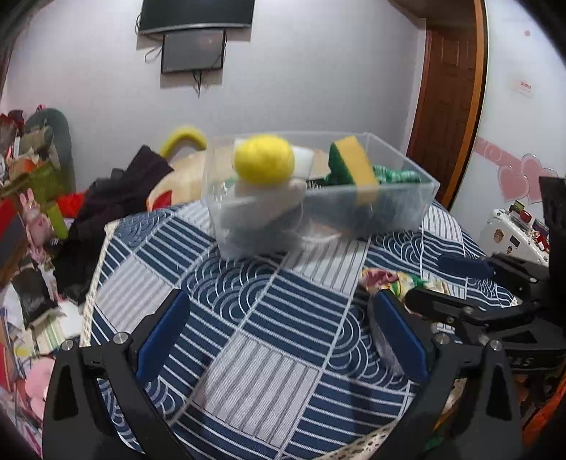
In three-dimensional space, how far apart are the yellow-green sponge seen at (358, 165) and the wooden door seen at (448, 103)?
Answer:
approximately 207.4 cm
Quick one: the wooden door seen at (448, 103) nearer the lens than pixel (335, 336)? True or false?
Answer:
false
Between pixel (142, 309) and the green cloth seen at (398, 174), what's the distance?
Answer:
approximately 28.1 cm
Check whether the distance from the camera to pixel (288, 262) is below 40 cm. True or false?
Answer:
true
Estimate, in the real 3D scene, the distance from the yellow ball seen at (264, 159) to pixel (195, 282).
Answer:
approximately 12.3 cm
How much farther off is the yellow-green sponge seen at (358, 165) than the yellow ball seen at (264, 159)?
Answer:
approximately 5.1 cm
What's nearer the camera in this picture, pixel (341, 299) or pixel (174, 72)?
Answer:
pixel (341, 299)
